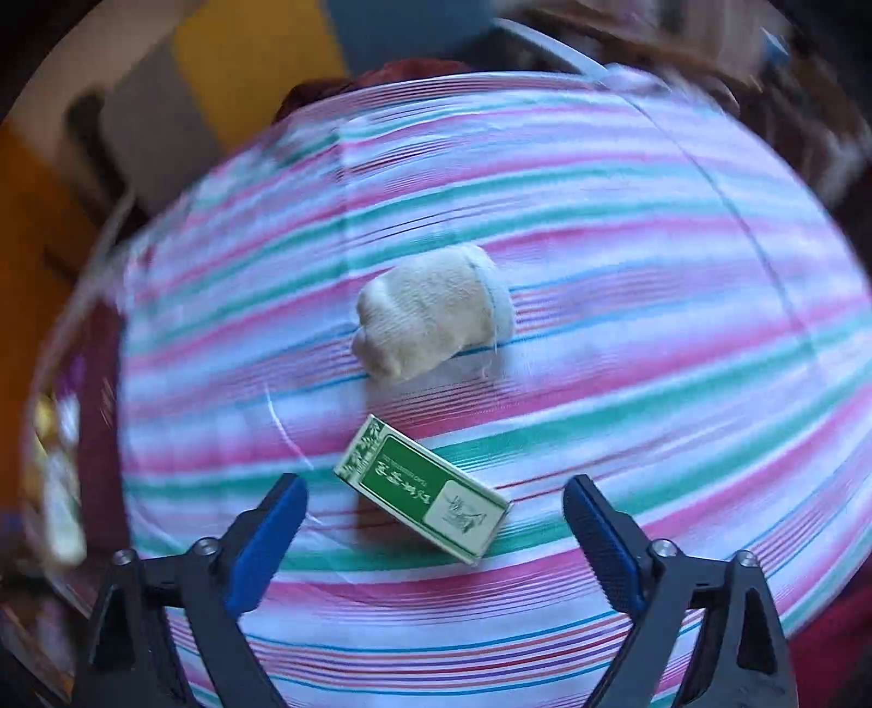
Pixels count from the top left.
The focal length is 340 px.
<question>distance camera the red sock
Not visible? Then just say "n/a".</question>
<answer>n/a</answer>
